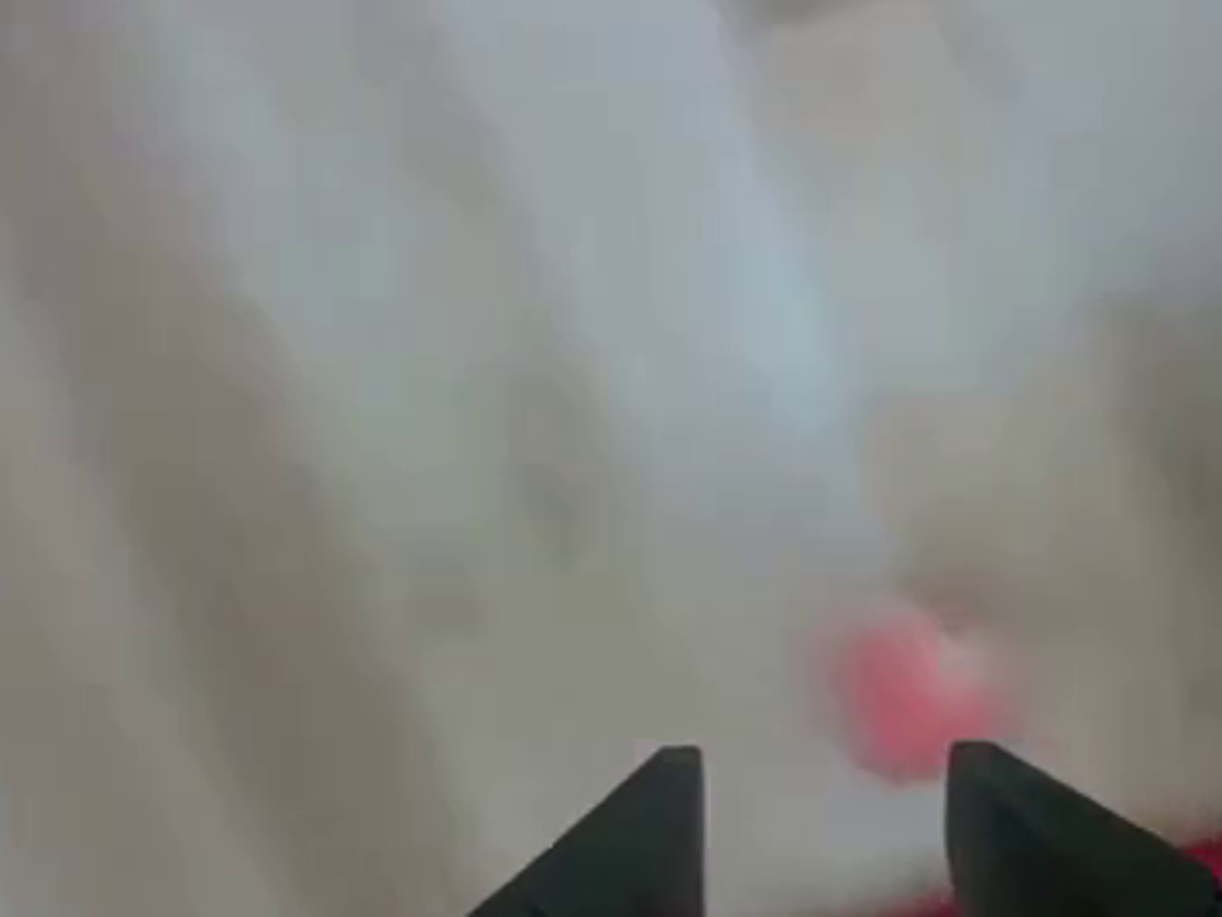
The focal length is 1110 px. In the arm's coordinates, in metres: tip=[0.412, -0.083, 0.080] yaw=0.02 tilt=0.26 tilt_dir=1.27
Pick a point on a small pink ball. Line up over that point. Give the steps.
Small pink ball: pixel (914, 688)
Where the gripper would land: (739, 641)
Gap right in the picture ≈ 0.032 m
Gap up in the picture ≈ -0.009 m
Picture right, in the arm's axes = (cos(yaw), sin(yaw)) = (cos(0.02), sin(0.02)) = (1.000, 0.020)
Picture up, in the arm's axes = (-sin(yaw), cos(yaw)) = (-0.020, 1.000)
Move = gap right × picture right + gap up × picture up = 0.032 × (1.000, 0.020) + (-0.009) × (-0.020, 1.000) = (0.032, -0.008) m
New position = tip + move = (0.412, -0.083) + (0.032, -0.008) = (0.444, -0.091) m
Length of the move = √(0.032² + (-0.008)²) = 0.033 m
Lined up already (within 0.02 m)? 0.033 ≥ 0.02, so no
